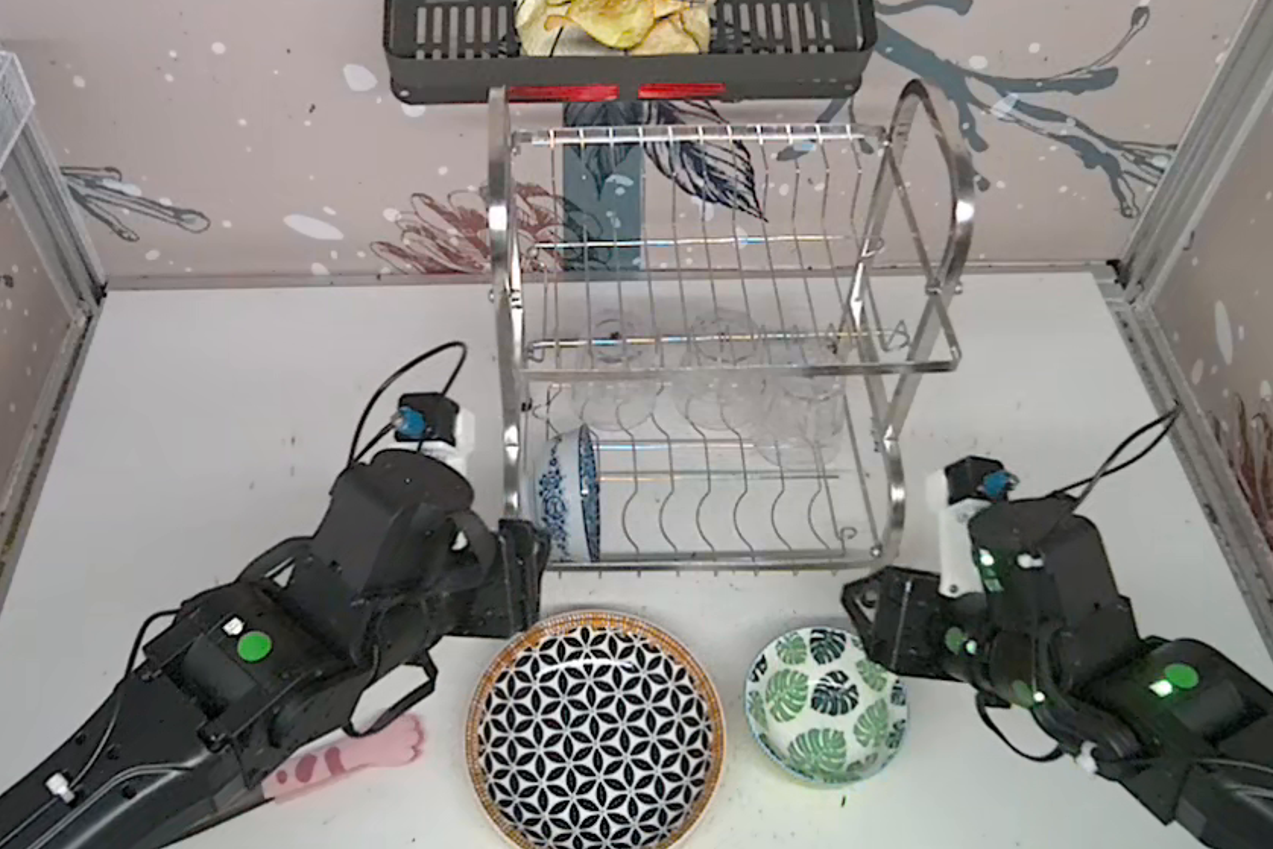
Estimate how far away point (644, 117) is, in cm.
113.7
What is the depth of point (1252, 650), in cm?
95.5
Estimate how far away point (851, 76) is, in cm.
93.2
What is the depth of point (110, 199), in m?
1.199
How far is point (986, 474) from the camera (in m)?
0.722
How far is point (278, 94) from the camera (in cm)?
109.8
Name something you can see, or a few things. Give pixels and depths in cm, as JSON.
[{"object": "white patterned plate", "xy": [597, 740], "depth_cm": 87.7}]
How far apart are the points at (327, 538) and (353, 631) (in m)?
0.047
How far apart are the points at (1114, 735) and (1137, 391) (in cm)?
68.7
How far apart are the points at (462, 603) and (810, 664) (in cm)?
35.9
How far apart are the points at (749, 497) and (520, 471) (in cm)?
22.2
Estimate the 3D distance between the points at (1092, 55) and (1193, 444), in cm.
40.6
